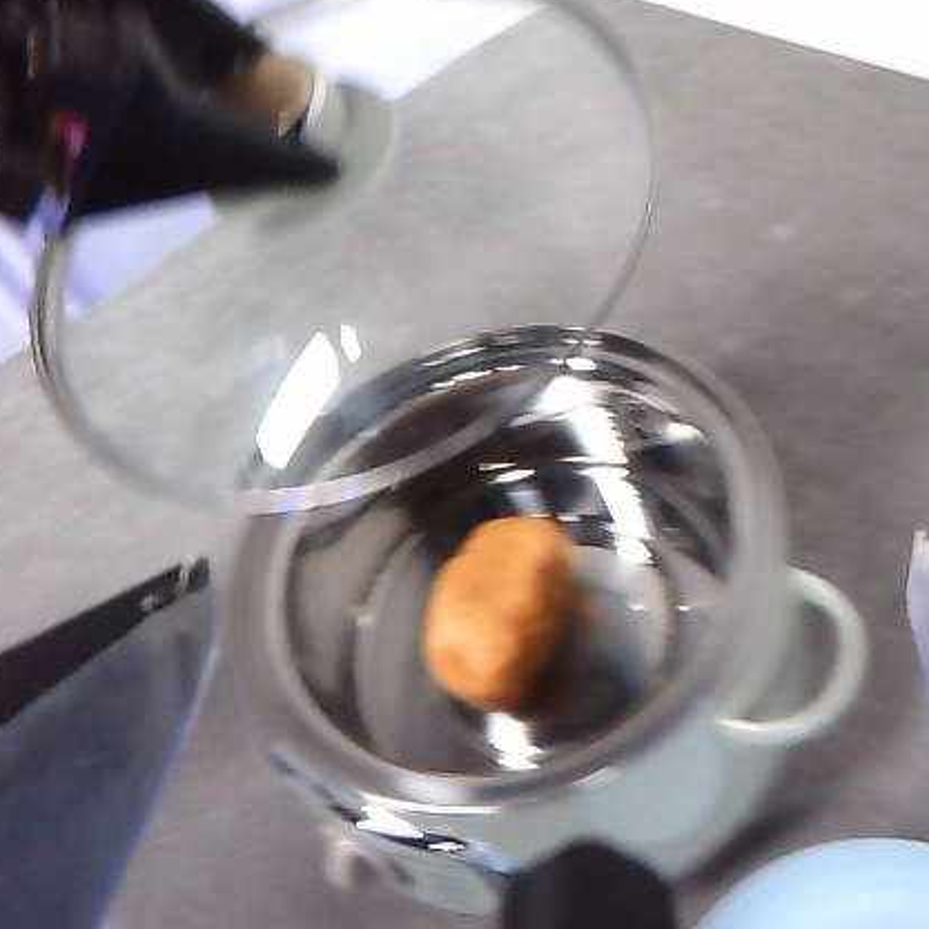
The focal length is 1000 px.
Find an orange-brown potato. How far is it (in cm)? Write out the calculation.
Location: (502, 595)
Edge pixels: (460, 697), (538, 517)
Apparent span = √((538 − 460)² + (697 − 517)²) = 196 px
True span ≈ 8.5 cm
Distance from the camera = focal length × true span / apparent span = 1000 × 8.5 / 196 = 43.4 cm
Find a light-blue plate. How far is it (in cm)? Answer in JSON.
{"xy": [849, 883], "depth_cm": 41.5}
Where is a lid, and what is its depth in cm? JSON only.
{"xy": [214, 344], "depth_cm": 76.2}
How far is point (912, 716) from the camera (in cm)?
47.0
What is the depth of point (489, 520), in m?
0.524
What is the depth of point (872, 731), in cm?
47.0
